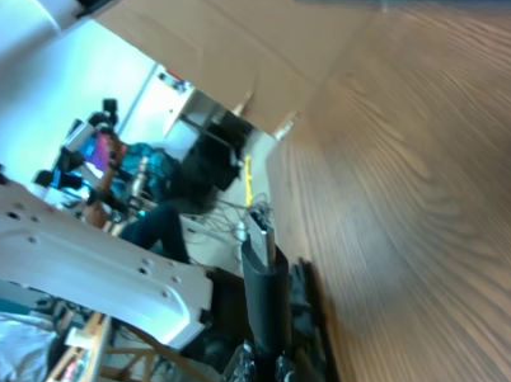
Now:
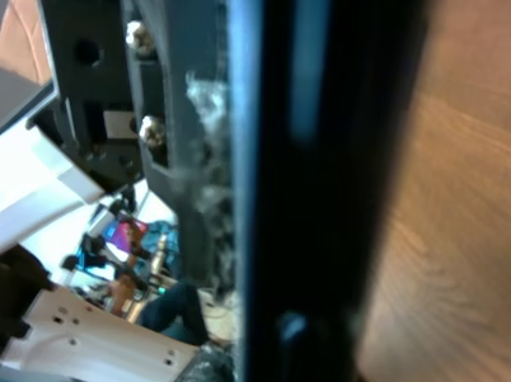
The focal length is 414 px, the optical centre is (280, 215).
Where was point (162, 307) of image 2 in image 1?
[142, 230]
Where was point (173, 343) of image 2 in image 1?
[147, 253]
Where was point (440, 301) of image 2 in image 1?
[441, 230]
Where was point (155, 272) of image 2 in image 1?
[136, 194]
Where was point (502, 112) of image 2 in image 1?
out of view
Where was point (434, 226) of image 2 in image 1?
[440, 150]
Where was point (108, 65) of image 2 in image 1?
moved
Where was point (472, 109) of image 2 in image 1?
[497, 20]
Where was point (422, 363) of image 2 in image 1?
[415, 294]
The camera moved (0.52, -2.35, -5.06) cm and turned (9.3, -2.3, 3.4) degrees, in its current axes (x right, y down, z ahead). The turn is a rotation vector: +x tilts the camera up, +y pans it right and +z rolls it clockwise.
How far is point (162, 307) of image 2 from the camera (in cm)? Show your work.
Same point in image 1: (142, 230)
Lens distortion: small
With the camera's turn undone = (142, 230) rotated by (-9.3, 2.3, -3.4) degrees = (161, 305)
Disparity in y = 305 - 307 = -2 px, too small to triangulate
Depth by eye ≈ 224.0 cm
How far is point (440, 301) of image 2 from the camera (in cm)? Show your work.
Same point in image 1: (441, 230)
Lens distortion: small
With the camera's turn undone = (441, 230) rotated by (-9.3, 2.3, -3.4) degrees = (466, 289)
Disparity in x = 466 - 440 = 26 px
Pixels from centre = 466 - 280 = 186 px
Depth = (focal length · move right - pixels from centre · move ahead) / disparity = (414 · 0.52 - 186 · (-5.06)) / 26 = (215.28 - (-941.16)) / 26 = 1156.44 / 26 = 44.5 cm
